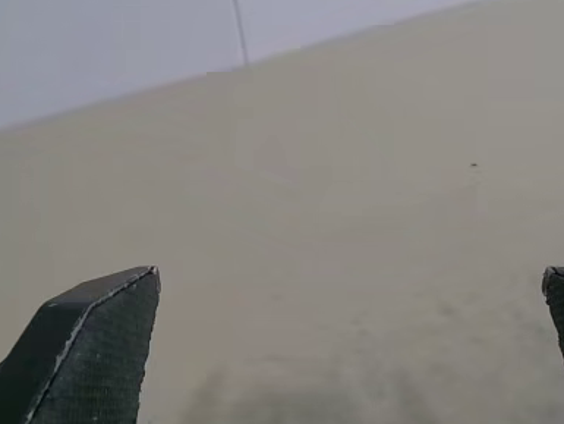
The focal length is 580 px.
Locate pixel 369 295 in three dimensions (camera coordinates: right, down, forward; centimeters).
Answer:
(4.3, 4.0, 27.5)

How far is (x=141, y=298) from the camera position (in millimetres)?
95

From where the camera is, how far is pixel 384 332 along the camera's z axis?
251 millimetres

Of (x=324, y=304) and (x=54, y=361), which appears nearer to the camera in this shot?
(x=54, y=361)

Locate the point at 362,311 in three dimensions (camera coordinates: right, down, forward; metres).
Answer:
(0.038, 0.046, 0.265)

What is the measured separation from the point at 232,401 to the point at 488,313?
11.8cm

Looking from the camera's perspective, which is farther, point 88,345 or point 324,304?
point 324,304

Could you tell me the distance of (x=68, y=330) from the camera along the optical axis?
7.2cm

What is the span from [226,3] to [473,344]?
528mm

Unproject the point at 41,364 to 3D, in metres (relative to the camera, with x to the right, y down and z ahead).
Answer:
(-0.028, 0.018, 0.066)

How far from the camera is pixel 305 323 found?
0.26 metres

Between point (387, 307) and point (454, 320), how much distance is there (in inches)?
1.23

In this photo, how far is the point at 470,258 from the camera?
287mm

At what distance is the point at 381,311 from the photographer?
26.3cm

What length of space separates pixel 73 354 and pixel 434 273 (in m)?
0.23

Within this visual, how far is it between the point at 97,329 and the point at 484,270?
0.24m

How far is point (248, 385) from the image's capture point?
0.24 m

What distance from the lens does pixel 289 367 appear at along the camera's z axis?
0.24 meters

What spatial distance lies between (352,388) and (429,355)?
3.6cm

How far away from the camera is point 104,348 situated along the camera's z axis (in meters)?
0.08
